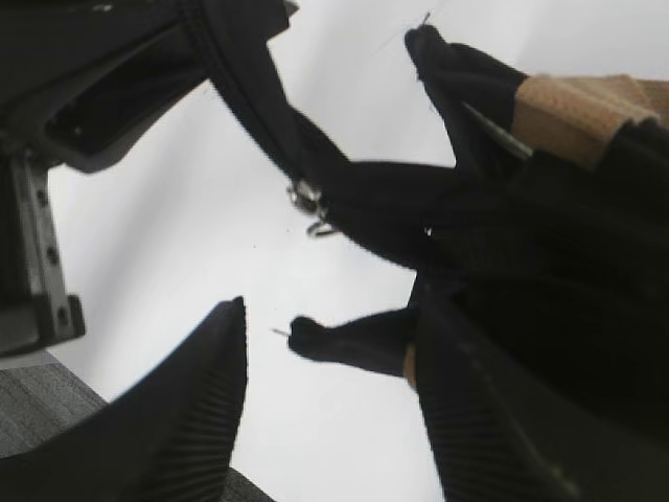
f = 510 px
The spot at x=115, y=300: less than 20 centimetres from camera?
no
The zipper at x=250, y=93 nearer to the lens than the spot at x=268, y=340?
yes
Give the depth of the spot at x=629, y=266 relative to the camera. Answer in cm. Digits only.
12.6
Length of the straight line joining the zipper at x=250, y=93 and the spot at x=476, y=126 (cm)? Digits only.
6.9
